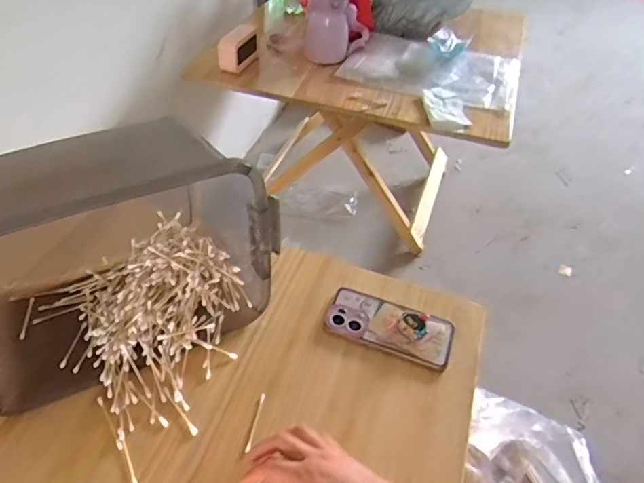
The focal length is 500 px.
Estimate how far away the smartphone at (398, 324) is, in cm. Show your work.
Edge pixels: (329, 306), (451, 350)
Physical size parallel to the image plane ≈ 17.2 cm
Apparent size = sqrt((451 - 329)^2 + (350 - 306)^2) = 130 px
Depth = focal length * physical size / apparent size = 500 * 17.2 / 130 = 66.2 cm
